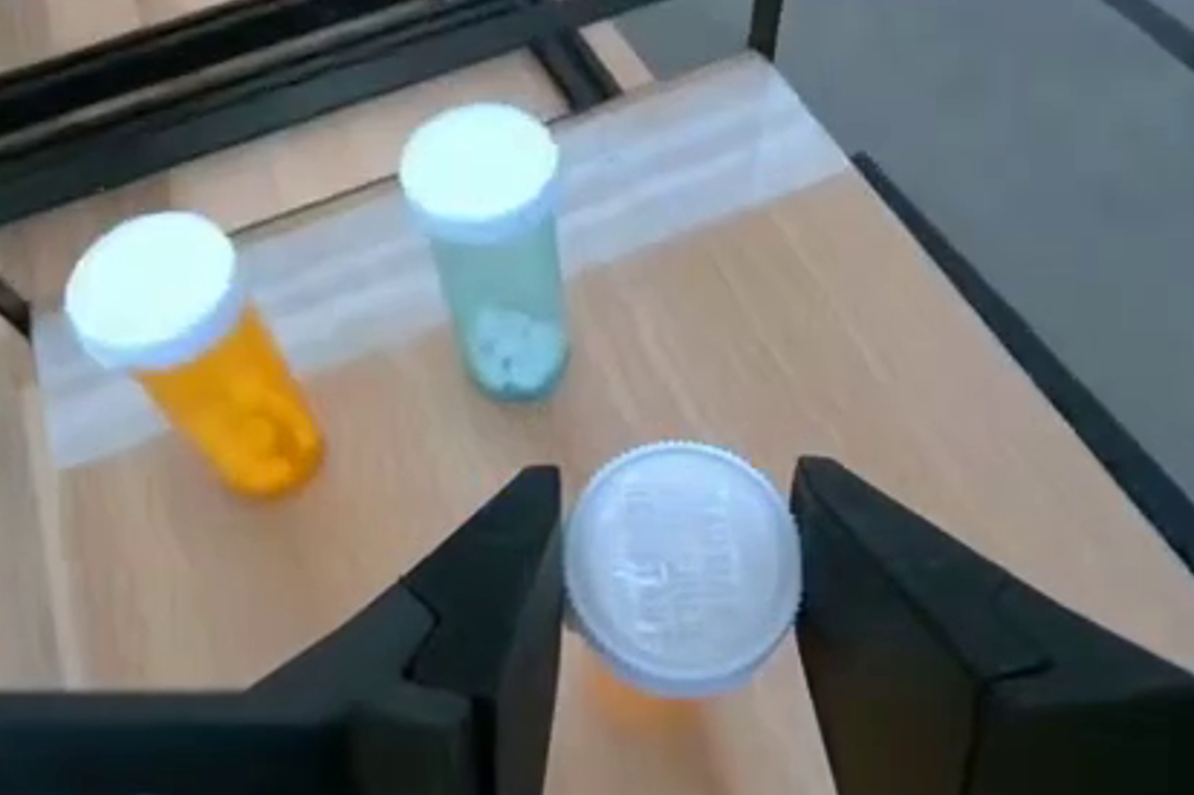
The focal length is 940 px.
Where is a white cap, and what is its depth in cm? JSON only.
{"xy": [686, 570], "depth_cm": 9.3}
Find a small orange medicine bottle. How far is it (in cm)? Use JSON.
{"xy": [157, 307], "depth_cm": 14.1}
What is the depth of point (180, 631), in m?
0.176
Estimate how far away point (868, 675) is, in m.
0.081
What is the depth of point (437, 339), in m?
0.209
